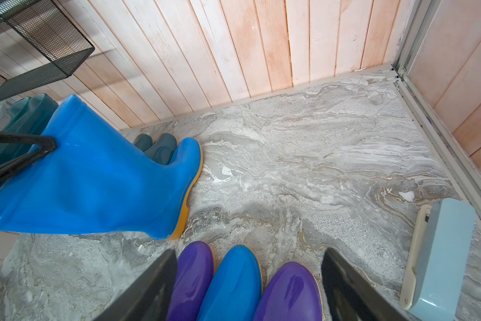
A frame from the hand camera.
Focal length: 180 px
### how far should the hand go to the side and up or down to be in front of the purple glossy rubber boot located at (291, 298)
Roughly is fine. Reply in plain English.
The alignment correction needed for the purple glossy rubber boot located at (291, 298) in the gripper frame is 6 cm right and 20 cm down.

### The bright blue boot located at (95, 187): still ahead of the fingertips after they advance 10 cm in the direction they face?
yes

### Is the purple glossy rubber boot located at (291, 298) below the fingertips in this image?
Yes.

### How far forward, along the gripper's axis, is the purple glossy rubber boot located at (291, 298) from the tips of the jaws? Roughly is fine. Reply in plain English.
Depth-wise, along the approach, the purple glossy rubber boot located at (291, 298) lies in front of the fingers by 9 cm.

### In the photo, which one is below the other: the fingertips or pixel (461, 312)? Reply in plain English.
Pixel (461, 312) appears below the fingertips in the photo.

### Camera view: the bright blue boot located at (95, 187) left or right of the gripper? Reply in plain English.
To bring the tool in line with the bright blue boot located at (95, 187), nudge it left.

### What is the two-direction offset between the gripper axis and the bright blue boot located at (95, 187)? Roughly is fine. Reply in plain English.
The in-plane displacement from the gripper axis to the bright blue boot located at (95, 187) amounts to 21 cm left and 6 cm down.

